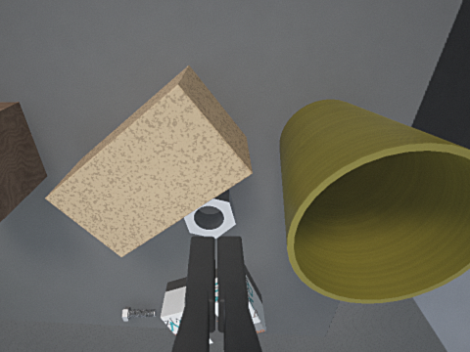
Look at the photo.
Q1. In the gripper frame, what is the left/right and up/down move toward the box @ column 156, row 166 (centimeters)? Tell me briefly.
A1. Slide 3.5 cm to the left and 2.0 cm up.

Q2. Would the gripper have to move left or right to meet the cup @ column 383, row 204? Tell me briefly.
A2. The answer is right.

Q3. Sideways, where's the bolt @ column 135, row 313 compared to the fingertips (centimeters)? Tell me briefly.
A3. I'd say 8.7 cm to the left.

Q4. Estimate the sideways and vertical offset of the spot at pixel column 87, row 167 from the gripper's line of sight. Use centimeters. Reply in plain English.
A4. 7.5 cm to the left and 1.9 cm up in the end effector's frame.

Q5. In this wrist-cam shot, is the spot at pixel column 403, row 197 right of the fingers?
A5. Yes.

